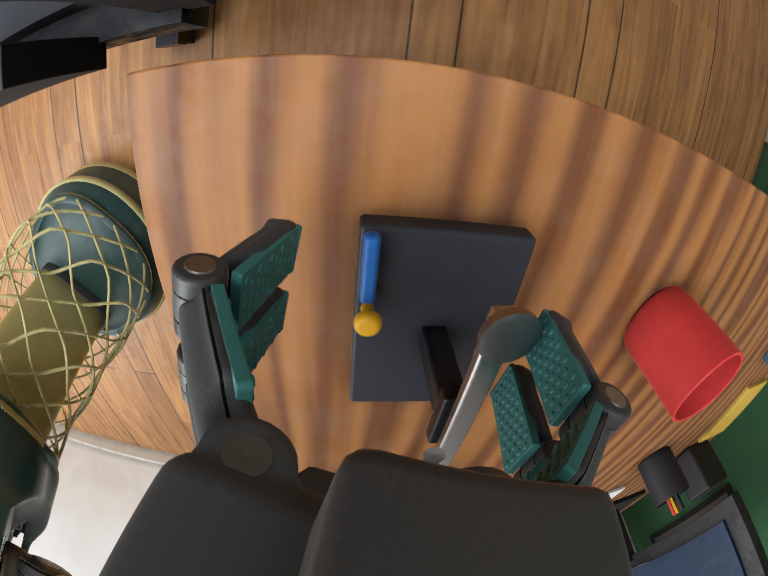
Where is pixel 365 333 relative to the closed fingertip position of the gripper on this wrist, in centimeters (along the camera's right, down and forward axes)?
(-1.9, 1.0, 5.8)

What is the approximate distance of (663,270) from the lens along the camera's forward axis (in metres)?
0.24

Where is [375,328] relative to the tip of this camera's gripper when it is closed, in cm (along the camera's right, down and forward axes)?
(-1.4, 0.7, 5.7)

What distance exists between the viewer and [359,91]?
0.525 feet

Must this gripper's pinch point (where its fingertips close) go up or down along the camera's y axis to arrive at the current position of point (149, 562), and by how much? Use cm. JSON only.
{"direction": "down", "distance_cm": 1.6}

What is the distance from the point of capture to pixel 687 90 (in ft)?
2.51

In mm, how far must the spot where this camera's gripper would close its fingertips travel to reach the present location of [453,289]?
90

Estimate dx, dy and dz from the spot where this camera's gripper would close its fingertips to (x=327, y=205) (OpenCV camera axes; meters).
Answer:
(-0.042, -0.064, 0.062)

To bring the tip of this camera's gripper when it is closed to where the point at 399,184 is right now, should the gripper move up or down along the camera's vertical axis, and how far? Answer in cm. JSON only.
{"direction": "up", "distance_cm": 7.5}

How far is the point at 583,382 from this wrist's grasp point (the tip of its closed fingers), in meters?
0.07

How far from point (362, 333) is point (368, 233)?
0.06 m

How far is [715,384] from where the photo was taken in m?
0.22

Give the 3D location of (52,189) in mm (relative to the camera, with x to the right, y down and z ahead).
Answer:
(-995, -296, 667)

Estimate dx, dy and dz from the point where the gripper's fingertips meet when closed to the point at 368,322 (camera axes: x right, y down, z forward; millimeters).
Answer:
(-17, 3, 54)

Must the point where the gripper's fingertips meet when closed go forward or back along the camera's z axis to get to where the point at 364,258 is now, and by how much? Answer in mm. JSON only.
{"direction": "forward", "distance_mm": 52}

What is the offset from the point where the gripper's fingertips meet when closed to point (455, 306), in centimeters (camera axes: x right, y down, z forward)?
(3.8, -0.3, 8.9)

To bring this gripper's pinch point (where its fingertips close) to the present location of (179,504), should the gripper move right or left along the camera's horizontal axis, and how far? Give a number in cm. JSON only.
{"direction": "left", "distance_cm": 3.5}

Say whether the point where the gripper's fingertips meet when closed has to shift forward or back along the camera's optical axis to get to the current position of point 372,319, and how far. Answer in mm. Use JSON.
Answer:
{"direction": "forward", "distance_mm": 53}
